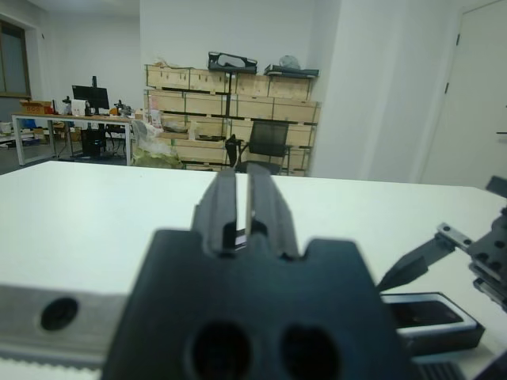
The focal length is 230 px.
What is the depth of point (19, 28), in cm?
384.8
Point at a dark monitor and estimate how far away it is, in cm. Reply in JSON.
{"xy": [96, 95], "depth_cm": 347.4}
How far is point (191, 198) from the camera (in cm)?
48.8
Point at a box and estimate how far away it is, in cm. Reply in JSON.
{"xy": [34, 107], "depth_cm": 310.9}
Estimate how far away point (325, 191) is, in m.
0.628
